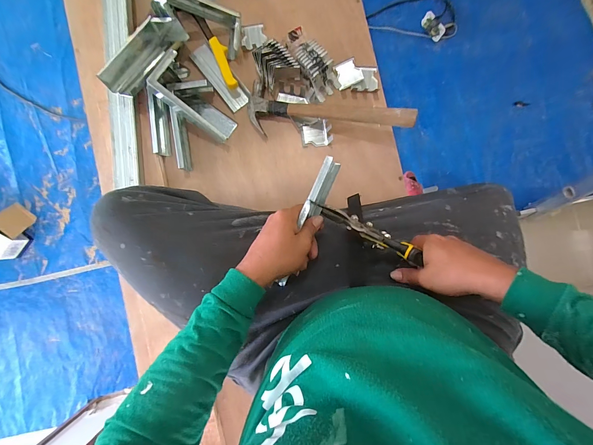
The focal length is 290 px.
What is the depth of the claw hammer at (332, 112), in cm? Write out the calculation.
Edges: (251, 96), (414, 125)
Real span across the view ≈ 31.0 cm
Apparent span = √((414 - 251)² + (125 - 96)²) = 166 px
Distance from the camera = focal length · real span / apparent span = 290 · 31.0 / 166 = 54.2 cm
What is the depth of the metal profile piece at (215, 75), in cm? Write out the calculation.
Edges: (197, 48), (243, 107)
Real span across the view ≈ 15.2 cm
Apparent span = √((243 - 197)² + (107 - 48)²) = 75 px
Distance from the camera = focal length · real span / apparent span = 290 · 15.2 / 75 = 58.8 cm
